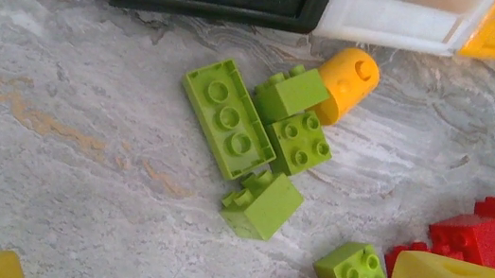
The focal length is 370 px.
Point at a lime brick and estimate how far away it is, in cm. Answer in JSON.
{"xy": [255, 212], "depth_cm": 18.4}
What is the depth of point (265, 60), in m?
0.240
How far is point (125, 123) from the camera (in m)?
0.201
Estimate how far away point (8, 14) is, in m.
0.191
